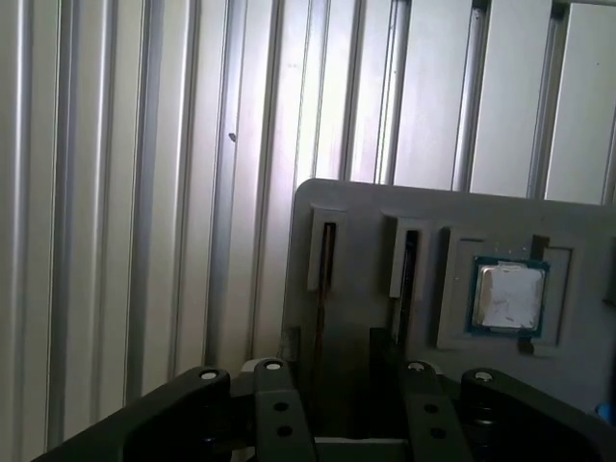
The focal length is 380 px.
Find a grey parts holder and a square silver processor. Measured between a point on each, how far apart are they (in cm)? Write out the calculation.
Grey parts holder: pixel (398, 235), depth ≈ 16.6 cm
Square silver processor: pixel (510, 288), depth ≈ 17.6 cm
Difference in the image plane ≈ 6.0 cm
Depth difference = 17.6 - 16.6 = 1.0 cm
Total distance = sqrt(difference in the image plane^2 + depth difference^2) = sqrt(6.0^2 + 1.0^2) = 6.1 cm
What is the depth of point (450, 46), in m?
0.185
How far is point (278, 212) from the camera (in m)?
0.191
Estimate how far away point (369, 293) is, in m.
0.185
